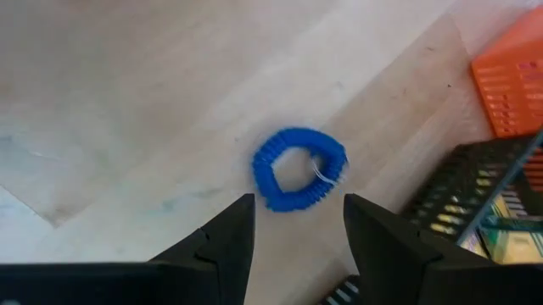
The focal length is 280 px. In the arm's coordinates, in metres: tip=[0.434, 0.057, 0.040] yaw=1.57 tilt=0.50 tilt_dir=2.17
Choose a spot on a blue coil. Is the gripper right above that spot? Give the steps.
Blue coil: pixel (302, 138)
Going straight down, the gripper lands at: (266, 188)
Gap right in the picture ≈ 0.019 m
Gap up in the picture ≈ 0.025 m
Picture right, in the arm's axes = (cos(yaw), sin(yaw)) = (cos(1.57), sin(1.57)) = (0.001, 1.000)
Picture up, in the arm's axes = (-sin(yaw), cos(yaw)) = (-1.000, 0.001)
Move = gap right × picture right + gap up × picture up = 0.019 × (0.001, 1.000) + 0.025 × (-1.000, 0.001) = (-0.025, 0.019) m
Target = tip + move = (0.434, 0.057) + (-0.025, 0.019) = (0.409, 0.076) m
Distance to move = √((-0.025)² + 0.019²) = 0.031 m
Lined up (within 0.02 m)? 0.031 ≥ 0.02, so no
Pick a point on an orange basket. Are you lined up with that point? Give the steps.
Orange basket: pixel (507, 68)
Going straight down, the gripper lands at: (266, 188)
Gap right in the picture ≈ 0.152 m
Gap up in the picture ≈ 0.067 m
Picture right, in the arm's axes = (cos(yaw), sin(yaw)) = (cos(1.57), sin(1.57)) = (0.001, 1.000)
Picture up, in the arm's axes = (-sin(yaw), cos(yaw)) = (-1.000, 0.001)
Move = gap right × picture right + gap up × picture up = 0.152 × (0.001, 1.000) + 0.067 × (-1.000, 0.001) = (-0.067, 0.152) m
Target = tip + move = (0.434, 0.057) + (-0.067, 0.152) = (0.367, 0.209) m
Distance to move = √((-0.067)² + 0.152²) = 0.166 m
Lined up (within 0.02 m)? 0.166 ≥ 0.02, so no
